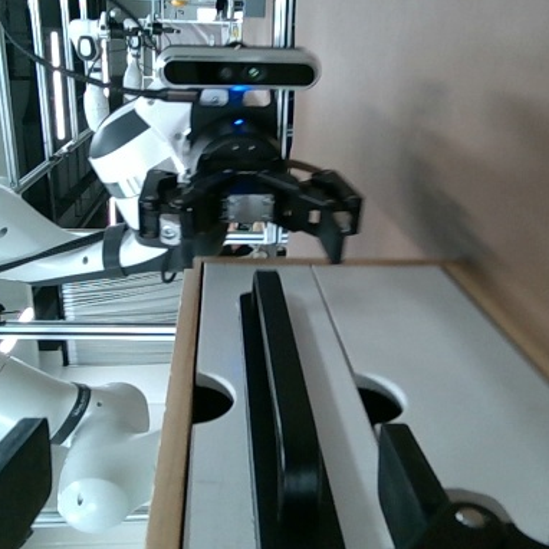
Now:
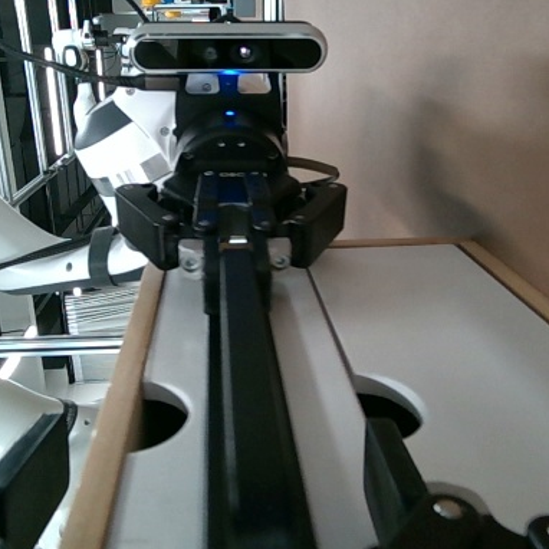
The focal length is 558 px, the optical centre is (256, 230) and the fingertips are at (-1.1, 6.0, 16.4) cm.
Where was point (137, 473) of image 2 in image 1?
[200, 437]
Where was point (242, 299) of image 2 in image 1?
[274, 307]
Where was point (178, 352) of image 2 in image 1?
[220, 348]
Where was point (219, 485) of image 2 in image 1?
[271, 446]
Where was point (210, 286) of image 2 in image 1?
[244, 295]
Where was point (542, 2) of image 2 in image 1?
[519, 48]
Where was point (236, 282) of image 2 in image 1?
[267, 293]
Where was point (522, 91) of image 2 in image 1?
[499, 124]
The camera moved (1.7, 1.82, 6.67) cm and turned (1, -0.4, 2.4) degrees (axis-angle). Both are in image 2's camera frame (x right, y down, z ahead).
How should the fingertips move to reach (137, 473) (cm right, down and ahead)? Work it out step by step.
In image 1: (200, 437)
Lens distortion: small
Corrected for the turn = (200, 437) rotated by (-1, 0.4, -2.4) degrees = (213, 450)
Disparity in x = 213 - 137 = 76 px
Pixels from centre = 213 - 256 = -43 px
Depth = (focal length * move right - pixels from centre * move ahead) / disparity = (558 * 1.7 - (-43) * 6.67) / 76 = (948.6 - (-286.81)) / 76 = 1235.41 / 76 = 16.3 cm
Right of the camera = (x - centre x) * depth / focal length = (137 - 256) * 16.3 / 558 = -3.5 cm
Down from the camera = (y - centre y) * depth / focal length = (473 - 230) * 16.3 / 558 = 7.1 cm
From the fingertips = (right, down, depth) - fingertips = (-3.5, 7.1, 16.3) - (-1.1, 6.0, 16.4) = (-2.4, 1.1, -0.1) cm
Between the fingers? maybe
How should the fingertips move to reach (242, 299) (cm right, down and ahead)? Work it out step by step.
In image 1: (274, 307)
Lens distortion: small
Corrected for the turn = (274, 307) rotated by (-1, 0.4, -2.4) degrees = (281, 316)
Disparity in x = 281 - 242 = 39 px
Pixels from centre = 281 - 256 = 25 px
Depth = (focal length * move right - pixels from centre * move ahead) / disparity = (558 * 1.7 - 25 * 6.67) / 39 = (948.6 - 166.75) / 39 = 781.85 / 39 = 20.0 cm
Right of the camera = (x - centre x) * depth / focal length = (242 - 256) * 20.0 / 558 = -0.5 cm
Down from the camera = (y - centre y) * depth / focal length = (299 - 230) * 20.0 / 558 = 2.5 cm
From the fingertips = (right, down, depth) - fingertips = (-0.5, 2.5, 20.0) - (-1.1, 6.0, 16.4) = (0.6, -3.5, 3.6) cm
Between the fingers? no
